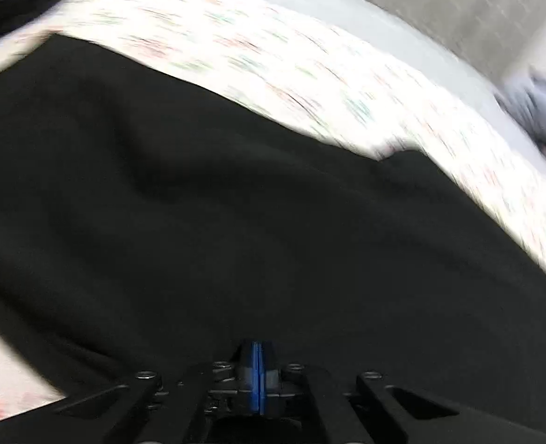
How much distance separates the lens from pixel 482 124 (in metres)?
0.574

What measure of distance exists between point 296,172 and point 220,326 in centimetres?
11.2

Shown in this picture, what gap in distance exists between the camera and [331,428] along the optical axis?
0.208 feet

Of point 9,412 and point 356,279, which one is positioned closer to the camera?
point 9,412

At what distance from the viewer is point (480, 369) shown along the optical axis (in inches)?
7.86

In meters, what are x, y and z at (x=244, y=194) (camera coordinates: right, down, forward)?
(-0.017, -0.016, 0.208)

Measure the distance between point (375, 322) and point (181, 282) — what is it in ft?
0.375

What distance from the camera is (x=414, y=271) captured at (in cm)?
22.8

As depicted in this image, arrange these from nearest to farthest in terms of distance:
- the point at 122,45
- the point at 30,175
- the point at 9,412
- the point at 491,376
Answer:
the point at 9,412
the point at 30,175
the point at 491,376
the point at 122,45

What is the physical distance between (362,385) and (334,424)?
0.021 meters

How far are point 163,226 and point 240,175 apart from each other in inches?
2.34

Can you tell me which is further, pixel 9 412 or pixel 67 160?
pixel 67 160

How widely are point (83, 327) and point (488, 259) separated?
319 millimetres

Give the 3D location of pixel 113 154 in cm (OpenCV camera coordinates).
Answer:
(-9.5, -4.3, 19.1)

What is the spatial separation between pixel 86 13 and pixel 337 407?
44.6cm

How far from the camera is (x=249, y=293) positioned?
0.175m

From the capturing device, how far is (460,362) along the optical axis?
19.7 centimetres

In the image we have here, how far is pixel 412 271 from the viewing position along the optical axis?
0.745ft

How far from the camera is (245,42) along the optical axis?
0.369m

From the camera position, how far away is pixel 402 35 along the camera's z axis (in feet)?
2.704

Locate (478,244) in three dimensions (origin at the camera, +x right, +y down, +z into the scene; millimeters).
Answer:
(191, 15, 281)

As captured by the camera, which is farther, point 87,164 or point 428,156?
point 428,156

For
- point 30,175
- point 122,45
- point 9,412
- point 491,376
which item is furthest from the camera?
point 122,45
